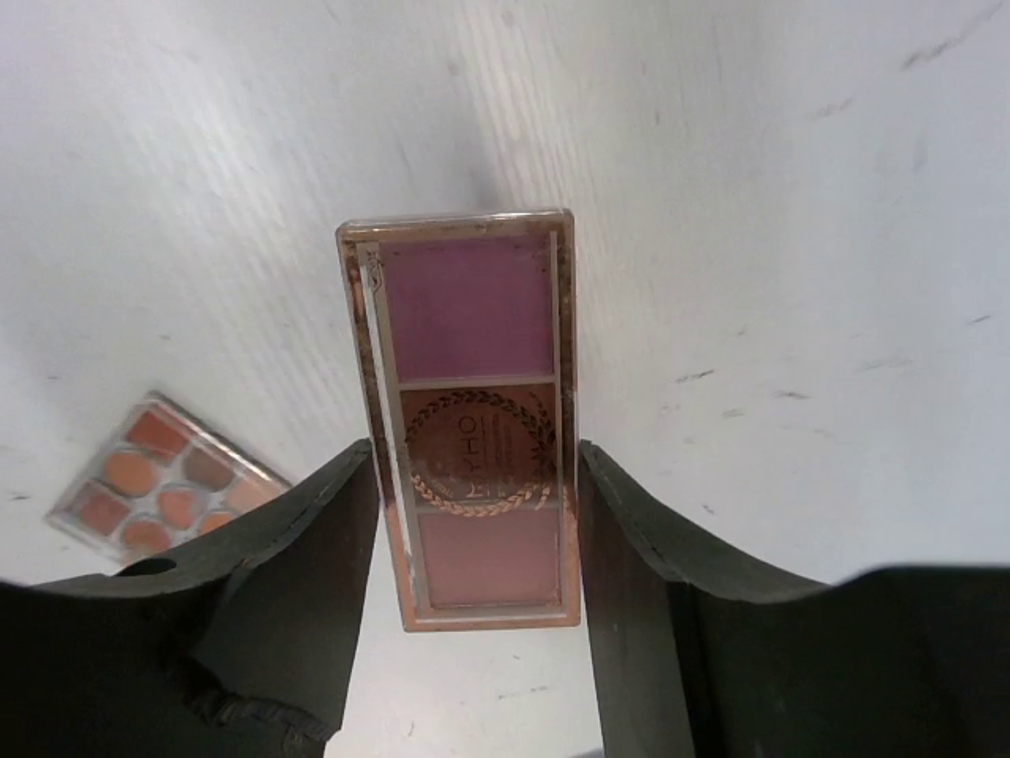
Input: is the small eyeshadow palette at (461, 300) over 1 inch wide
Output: yep
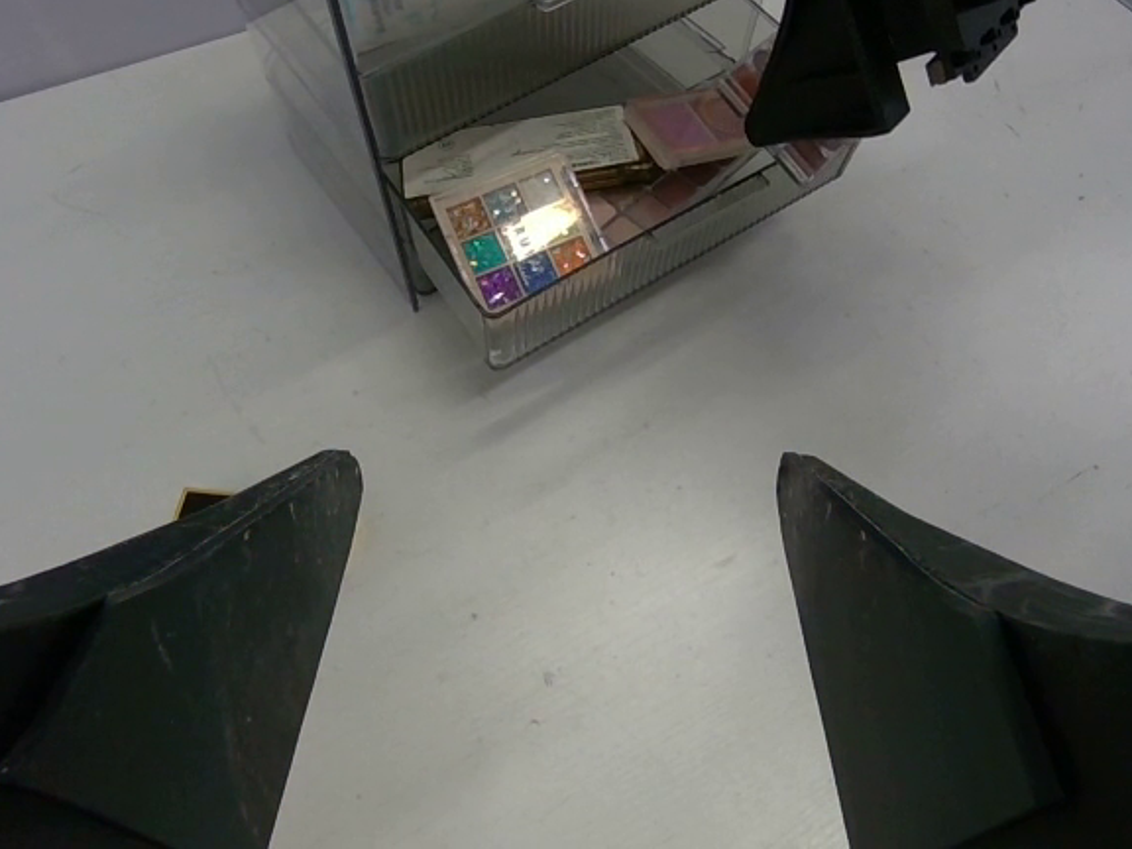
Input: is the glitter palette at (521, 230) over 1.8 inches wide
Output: yep
